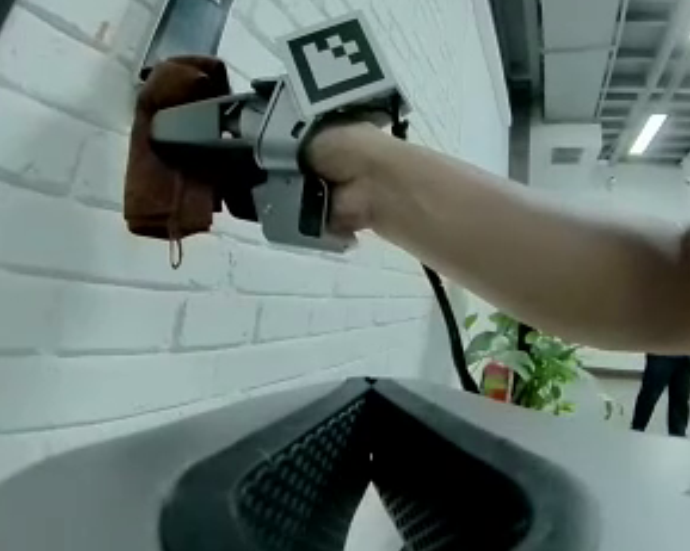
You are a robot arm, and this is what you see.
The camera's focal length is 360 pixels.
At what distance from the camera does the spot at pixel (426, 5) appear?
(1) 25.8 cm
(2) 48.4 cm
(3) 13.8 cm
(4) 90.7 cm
(4) 90.7 cm
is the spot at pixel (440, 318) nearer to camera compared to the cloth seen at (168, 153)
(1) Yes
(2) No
(2) No
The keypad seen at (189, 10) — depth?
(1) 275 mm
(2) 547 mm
(1) 275 mm
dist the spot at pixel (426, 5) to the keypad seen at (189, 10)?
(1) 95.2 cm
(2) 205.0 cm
(1) 95.2 cm
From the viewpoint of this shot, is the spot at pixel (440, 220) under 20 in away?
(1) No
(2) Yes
(2) Yes
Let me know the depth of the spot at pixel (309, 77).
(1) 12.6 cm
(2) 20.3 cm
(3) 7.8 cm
(2) 20.3 cm
